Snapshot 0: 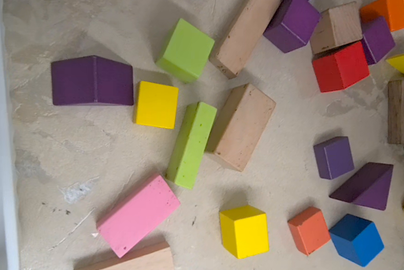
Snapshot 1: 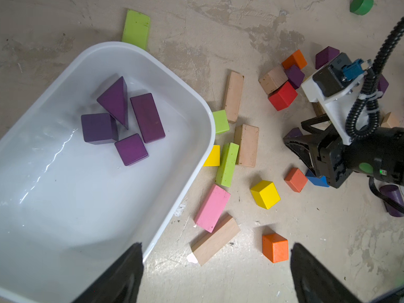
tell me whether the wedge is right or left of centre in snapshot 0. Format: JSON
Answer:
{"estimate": "left"}
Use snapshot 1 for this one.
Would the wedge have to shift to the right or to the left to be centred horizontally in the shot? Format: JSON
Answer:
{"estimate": "right"}
